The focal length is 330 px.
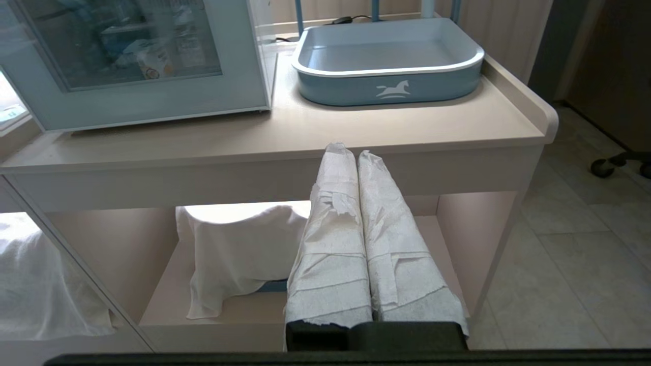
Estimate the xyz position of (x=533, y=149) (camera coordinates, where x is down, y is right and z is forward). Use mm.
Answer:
(-49, 302, 474)

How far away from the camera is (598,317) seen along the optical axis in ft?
3.865

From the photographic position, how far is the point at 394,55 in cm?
75.2

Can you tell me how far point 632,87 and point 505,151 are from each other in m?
1.988

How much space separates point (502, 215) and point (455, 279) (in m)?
0.333

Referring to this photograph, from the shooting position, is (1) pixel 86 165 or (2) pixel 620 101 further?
(2) pixel 620 101

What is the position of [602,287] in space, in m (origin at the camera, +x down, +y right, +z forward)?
(0.400, 1.071, 1.257)

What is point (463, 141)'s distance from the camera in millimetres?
458

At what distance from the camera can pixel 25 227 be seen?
83.9 centimetres

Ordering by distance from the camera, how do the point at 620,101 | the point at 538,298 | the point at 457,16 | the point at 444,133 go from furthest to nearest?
the point at 620,101
the point at 538,298
the point at 457,16
the point at 444,133

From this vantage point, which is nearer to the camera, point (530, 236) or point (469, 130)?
point (469, 130)

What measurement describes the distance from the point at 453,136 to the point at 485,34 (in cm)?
74.4

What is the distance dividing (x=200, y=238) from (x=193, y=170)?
12.43 inches

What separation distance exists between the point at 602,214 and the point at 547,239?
33.5 cm

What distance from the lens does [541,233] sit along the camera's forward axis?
1436mm

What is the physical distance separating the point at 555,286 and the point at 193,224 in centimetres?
133.0

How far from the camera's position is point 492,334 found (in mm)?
1152

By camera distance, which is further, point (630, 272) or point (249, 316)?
point (630, 272)

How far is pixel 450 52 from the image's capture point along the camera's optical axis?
2.350 ft

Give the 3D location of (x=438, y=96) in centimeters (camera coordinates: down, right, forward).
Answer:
(-14.7, 19.2, 55.4)

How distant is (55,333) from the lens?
0.836 m

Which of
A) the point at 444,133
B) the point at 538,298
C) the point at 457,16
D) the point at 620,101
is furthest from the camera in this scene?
the point at 620,101

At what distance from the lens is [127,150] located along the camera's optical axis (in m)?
0.512
